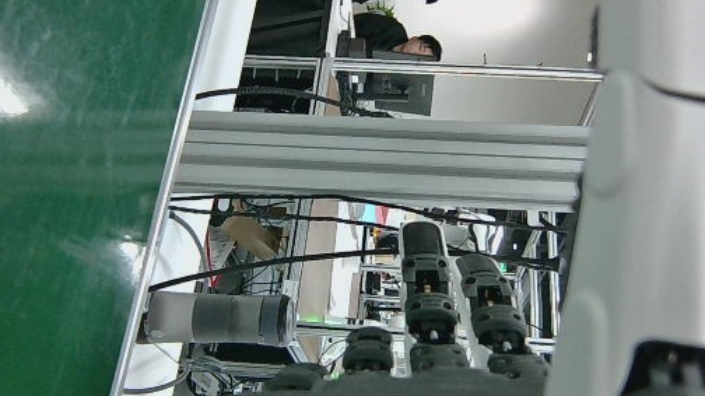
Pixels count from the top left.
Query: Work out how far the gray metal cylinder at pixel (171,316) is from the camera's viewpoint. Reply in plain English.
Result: Estimated at 35.6 inches.
